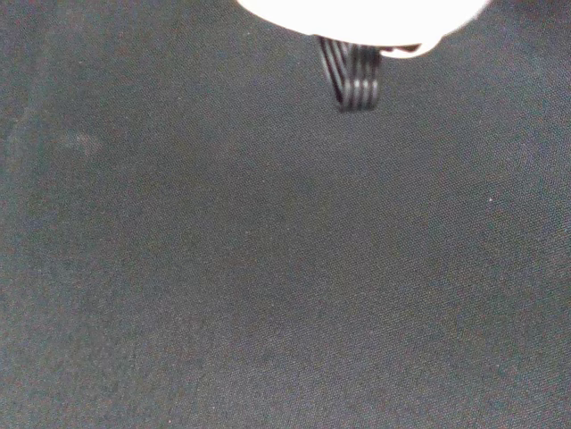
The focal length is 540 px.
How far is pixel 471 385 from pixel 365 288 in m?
0.050

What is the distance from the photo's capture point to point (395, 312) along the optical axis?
201 millimetres

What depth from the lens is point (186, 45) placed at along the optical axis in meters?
0.224

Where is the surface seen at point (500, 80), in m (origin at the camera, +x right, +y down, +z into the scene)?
(0.080, -0.051, 0.207)

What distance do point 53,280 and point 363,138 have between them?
0.135 m

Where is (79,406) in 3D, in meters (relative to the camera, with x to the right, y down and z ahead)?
(-0.080, 0.073, 0.211)

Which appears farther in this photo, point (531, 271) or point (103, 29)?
point (103, 29)

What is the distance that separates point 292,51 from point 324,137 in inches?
1.48

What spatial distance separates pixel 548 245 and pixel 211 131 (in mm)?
134

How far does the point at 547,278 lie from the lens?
0.197 meters

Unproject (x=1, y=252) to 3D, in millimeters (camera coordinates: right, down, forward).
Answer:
(-116, 15, 223)

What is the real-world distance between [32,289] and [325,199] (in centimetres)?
12.2

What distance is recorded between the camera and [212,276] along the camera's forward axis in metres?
0.211

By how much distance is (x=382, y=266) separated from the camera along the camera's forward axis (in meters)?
0.204

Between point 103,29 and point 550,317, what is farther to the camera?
point 103,29

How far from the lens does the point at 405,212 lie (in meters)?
0.206

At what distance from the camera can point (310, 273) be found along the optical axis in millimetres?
207

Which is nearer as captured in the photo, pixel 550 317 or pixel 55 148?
pixel 550 317

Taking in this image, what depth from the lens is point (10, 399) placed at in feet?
0.704

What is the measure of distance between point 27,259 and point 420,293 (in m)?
0.156

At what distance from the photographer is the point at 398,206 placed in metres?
0.206
